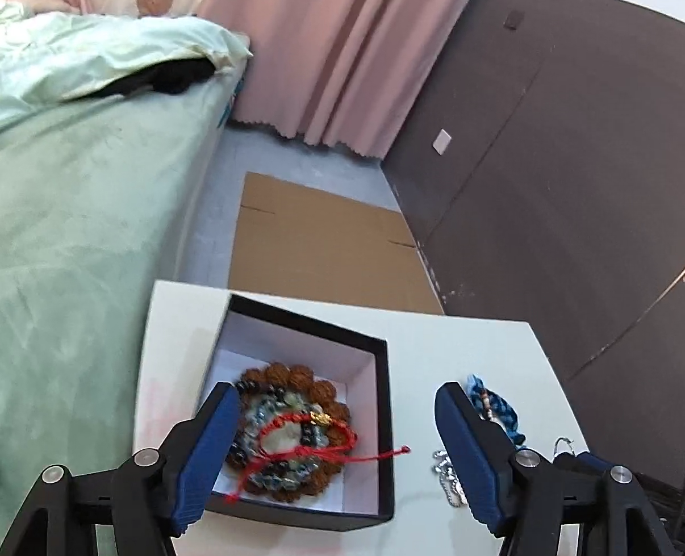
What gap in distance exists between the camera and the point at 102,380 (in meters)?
0.18

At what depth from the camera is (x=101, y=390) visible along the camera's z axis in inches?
6.95

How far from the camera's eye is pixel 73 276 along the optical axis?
21.4 centimetres

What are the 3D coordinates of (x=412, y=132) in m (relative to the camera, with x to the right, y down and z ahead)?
(0.329, -0.690, 1.531)

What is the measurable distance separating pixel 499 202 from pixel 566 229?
270mm

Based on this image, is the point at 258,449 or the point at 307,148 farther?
the point at 307,148

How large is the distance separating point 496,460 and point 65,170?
1.445 feet

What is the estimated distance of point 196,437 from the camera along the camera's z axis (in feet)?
0.26

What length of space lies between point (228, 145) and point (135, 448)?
4.639 feet

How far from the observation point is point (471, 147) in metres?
1.12

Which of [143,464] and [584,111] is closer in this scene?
[143,464]

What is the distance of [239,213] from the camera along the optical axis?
1072 mm

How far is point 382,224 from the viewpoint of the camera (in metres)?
1.36

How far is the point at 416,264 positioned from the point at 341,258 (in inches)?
12.29

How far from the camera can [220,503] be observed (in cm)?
12.9

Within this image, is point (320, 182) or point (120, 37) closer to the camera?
point (120, 37)

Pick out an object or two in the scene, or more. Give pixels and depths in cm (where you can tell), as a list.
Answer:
- red string bracelet [309,439]
- black box [385,412]: 18.8 cm
- beads [298,377]: 22.3 cm

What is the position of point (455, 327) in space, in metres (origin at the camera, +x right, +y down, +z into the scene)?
(0.122, 0.053, 0.359)
